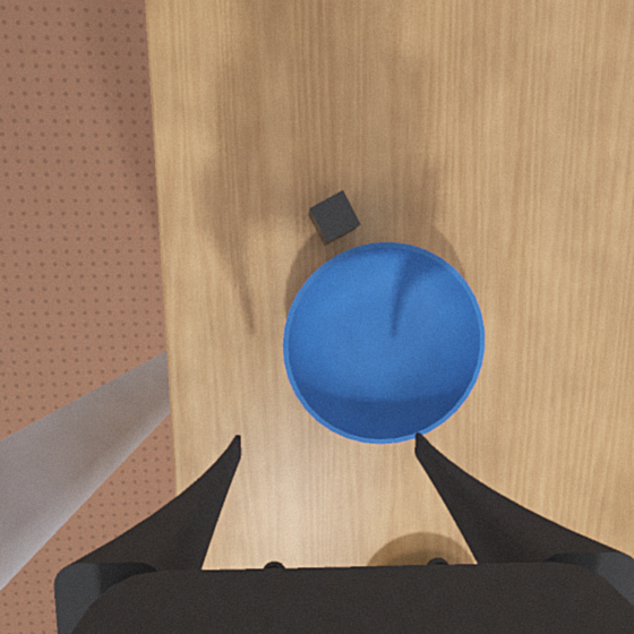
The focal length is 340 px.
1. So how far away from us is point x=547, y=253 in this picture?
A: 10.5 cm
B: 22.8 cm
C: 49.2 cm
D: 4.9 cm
B: 22.8 cm
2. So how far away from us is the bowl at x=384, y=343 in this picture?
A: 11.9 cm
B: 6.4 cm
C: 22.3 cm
C: 22.3 cm
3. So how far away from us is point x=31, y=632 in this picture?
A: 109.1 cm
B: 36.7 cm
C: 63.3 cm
A: 109.1 cm
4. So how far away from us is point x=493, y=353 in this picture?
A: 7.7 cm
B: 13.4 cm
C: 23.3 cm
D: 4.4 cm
C: 23.3 cm
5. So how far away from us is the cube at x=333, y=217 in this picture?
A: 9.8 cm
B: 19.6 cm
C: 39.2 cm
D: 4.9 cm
B: 19.6 cm
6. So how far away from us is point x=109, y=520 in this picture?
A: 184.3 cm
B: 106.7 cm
B: 106.7 cm
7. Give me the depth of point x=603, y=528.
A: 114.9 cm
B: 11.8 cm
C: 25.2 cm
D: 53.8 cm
C: 25.2 cm
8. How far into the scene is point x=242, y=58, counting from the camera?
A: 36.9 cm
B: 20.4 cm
B: 20.4 cm
